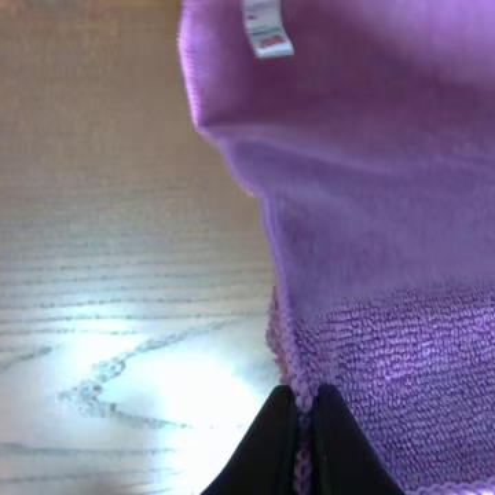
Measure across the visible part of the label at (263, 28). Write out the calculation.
True size ~ 2.0 cm
Opposite edges: (246, 33), (280, 24)
Size in the image = sqrt((280 - 246)**2 + (33 - 24)**2) = 35 px
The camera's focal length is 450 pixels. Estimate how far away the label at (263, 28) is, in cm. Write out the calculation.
Distance from the camera = focal length * true size / size in the image = 450 * 2.0 / 35 = 25.7 cm
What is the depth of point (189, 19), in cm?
22.9
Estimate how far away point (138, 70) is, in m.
0.239
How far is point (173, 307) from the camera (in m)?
0.266
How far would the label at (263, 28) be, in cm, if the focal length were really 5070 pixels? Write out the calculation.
Distance from the camera = focal length * true size / size in the image = 5070 * 2.0 / 35 = 289.7 cm
